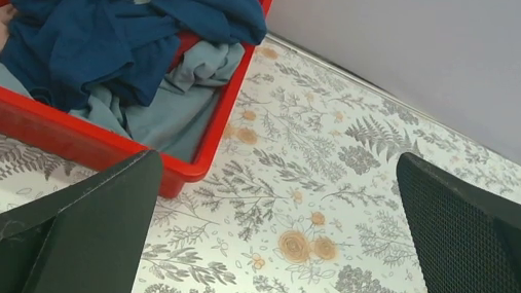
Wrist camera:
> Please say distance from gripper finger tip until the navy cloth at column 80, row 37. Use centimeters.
32.7 centimeters
